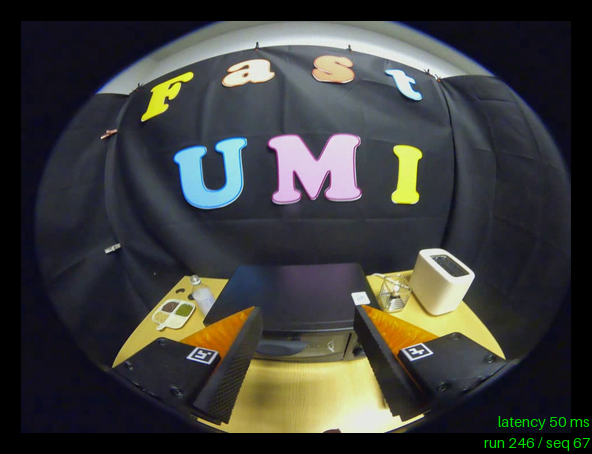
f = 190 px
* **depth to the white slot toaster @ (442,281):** 36 centimetres.
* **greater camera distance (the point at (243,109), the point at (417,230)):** The point at (417,230).
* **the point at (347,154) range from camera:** 66 centimetres.
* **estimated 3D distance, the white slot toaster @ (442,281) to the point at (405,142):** 66 centimetres.
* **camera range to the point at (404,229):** 75 centimetres.
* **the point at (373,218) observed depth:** 73 centimetres.
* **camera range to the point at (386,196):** 71 centimetres.
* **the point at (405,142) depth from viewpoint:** 64 centimetres.
